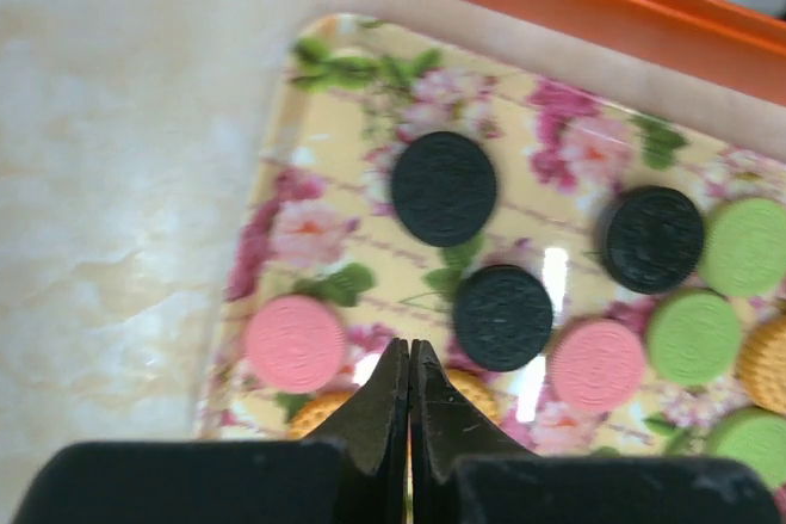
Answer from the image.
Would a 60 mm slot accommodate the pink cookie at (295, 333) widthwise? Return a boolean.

True

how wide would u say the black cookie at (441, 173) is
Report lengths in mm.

~44 mm

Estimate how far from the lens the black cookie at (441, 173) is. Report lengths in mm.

~209 mm

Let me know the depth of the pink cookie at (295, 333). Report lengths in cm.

~22.6 cm

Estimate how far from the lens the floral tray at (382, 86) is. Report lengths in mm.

~214 mm

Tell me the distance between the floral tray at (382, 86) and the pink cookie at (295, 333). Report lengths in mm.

~112 mm

